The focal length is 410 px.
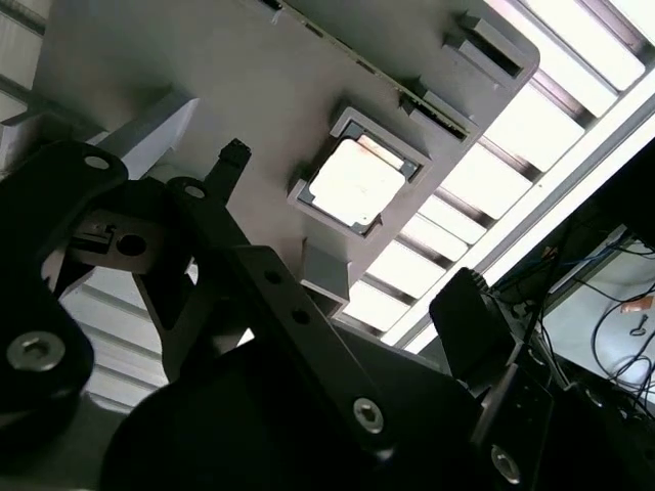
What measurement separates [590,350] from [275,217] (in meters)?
1.465

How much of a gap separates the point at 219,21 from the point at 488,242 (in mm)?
209

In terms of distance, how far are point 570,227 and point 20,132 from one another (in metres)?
1.322

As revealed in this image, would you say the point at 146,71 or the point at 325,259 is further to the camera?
the point at 325,259

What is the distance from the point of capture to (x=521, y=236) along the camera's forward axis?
0.270 metres

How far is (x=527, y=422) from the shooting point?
7.9 cm

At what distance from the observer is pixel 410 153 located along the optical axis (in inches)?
8.63

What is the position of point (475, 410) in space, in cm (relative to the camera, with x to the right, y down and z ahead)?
(3.1, 3.5, 8.3)

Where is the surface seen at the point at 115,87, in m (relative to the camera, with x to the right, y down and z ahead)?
(-0.111, -0.083, 0.213)

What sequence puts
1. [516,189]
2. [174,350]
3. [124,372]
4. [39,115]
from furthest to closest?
[124,372] > [516,189] > [39,115] > [174,350]

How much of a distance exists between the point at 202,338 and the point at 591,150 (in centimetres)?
24.7

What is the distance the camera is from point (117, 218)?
8.9 centimetres

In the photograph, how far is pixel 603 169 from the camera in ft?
0.800

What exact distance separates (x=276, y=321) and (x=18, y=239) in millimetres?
45

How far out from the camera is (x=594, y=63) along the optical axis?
212mm

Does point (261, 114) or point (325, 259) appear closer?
point (261, 114)

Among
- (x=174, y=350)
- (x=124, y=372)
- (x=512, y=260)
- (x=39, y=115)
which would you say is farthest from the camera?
(x=124, y=372)

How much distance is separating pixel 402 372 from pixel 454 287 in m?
0.068

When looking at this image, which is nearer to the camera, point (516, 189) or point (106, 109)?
point (106, 109)

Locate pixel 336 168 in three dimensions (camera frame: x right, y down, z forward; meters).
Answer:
(0.006, -0.041, 0.220)

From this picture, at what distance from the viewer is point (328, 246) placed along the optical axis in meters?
0.266

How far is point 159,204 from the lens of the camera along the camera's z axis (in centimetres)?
10.0

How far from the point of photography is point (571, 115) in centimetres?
22.8
